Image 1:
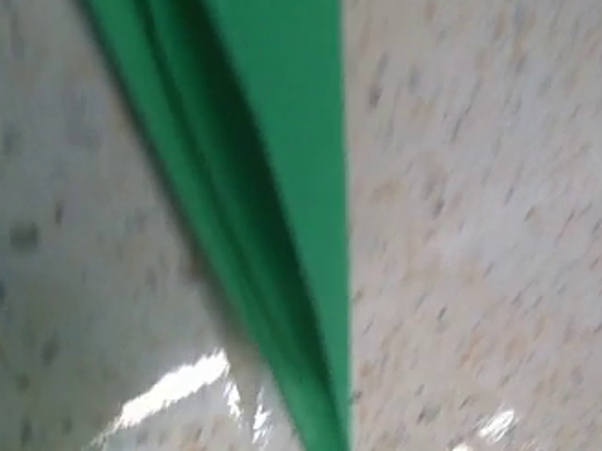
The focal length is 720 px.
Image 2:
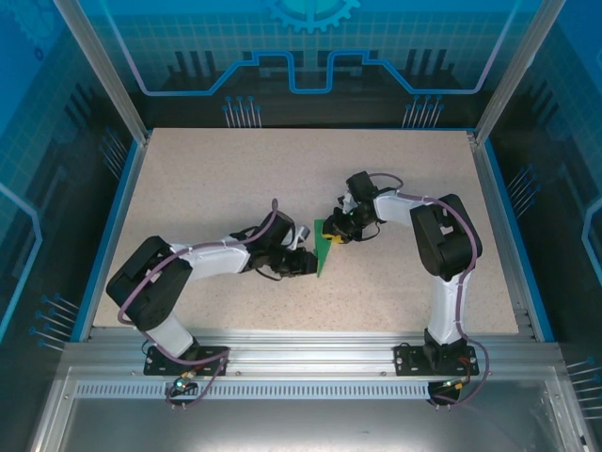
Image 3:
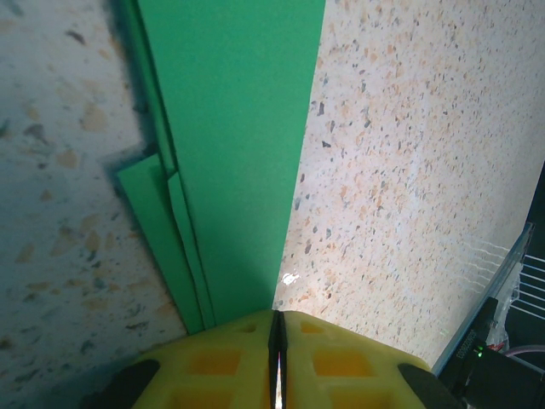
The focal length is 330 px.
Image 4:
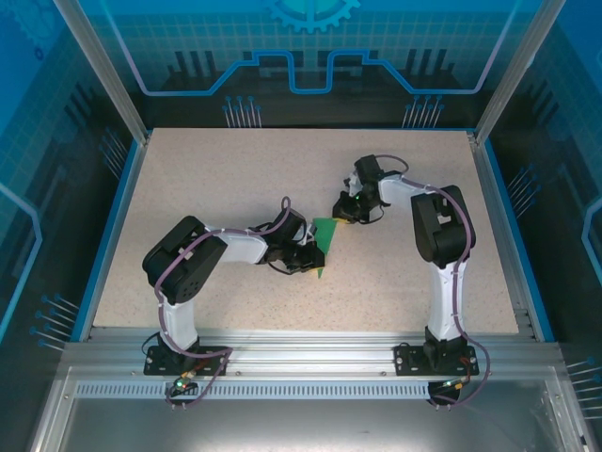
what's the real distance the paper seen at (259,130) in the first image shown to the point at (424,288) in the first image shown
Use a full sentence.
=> The distance separating the paper seen at (259,130) in the first image shown and the point at (424,288) in the first image shown is roughly 5.2cm.
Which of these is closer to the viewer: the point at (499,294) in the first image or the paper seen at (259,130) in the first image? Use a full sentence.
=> Between the point at (499,294) in the first image and the paper seen at (259,130) in the first image, the lens is nearest to the paper seen at (259,130) in the first image.
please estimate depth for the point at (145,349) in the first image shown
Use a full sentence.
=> The point at (145,349) in the first image shown sits 11.2cm from the camera.
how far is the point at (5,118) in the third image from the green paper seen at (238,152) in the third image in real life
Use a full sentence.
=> As the crow flies, the green paper seen at (238,152) in the third image to the point at (5,118) in the third image is 3.7cm.
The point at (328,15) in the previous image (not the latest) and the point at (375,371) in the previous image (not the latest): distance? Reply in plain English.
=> Straight-line distance, the point at (328,15) in the previous image (not the latest) to the point at (375,371) in the previous image (not the latest): 7.8cm.
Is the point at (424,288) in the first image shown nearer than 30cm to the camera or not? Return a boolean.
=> True
